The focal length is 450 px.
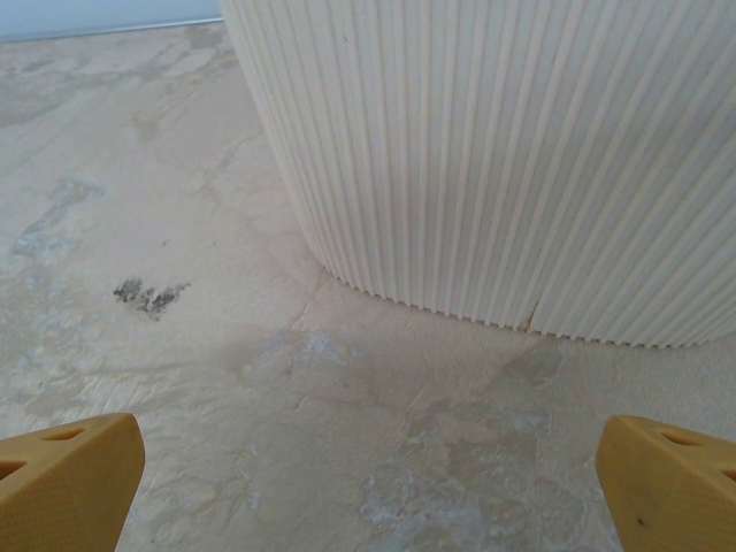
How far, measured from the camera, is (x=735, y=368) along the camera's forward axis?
6.26 inches

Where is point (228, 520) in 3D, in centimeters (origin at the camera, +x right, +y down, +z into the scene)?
(-4.3, 7.7, 14.0)

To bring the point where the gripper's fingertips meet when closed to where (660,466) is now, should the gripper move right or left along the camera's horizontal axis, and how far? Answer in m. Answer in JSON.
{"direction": "right", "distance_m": 0.049}

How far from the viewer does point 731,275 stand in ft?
0.412

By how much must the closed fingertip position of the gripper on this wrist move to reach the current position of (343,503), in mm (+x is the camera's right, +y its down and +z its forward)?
(-8, 38, 47)

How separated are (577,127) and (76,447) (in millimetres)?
115

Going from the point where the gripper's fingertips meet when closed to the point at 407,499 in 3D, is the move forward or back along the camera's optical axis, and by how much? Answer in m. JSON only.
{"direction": "forward", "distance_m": 0.047}

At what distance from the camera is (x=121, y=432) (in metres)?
0.088

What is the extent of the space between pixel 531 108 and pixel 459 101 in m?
0.016

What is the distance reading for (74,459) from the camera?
75 millimetres

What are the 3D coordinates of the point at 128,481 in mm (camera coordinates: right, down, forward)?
(-48, 42, 91)

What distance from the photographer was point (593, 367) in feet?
0.534

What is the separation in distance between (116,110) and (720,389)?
0.345 m

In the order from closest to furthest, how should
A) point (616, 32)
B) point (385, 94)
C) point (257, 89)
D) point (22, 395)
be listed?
point (616, 32), point (385, 94), point (257, 89), point (22, 395)

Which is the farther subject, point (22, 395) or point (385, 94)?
point (22, 395)

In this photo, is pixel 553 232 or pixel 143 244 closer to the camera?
pixel 553 232

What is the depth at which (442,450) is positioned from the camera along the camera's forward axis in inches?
5.86

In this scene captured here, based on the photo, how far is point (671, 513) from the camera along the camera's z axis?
7.3cm

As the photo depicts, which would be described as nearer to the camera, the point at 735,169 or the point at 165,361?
the point at 735,169

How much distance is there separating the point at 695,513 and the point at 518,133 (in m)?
0.079

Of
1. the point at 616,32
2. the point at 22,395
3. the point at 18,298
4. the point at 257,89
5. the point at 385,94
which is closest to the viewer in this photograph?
the point at 616,32

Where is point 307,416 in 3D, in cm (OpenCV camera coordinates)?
(-2.0, 5.0, 15.9)

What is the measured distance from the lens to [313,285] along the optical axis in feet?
0.635

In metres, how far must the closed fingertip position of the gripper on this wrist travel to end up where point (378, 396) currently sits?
0.069

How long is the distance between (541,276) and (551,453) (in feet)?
0.190

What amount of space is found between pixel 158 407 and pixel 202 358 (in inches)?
0.92

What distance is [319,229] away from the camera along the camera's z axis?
0.172m
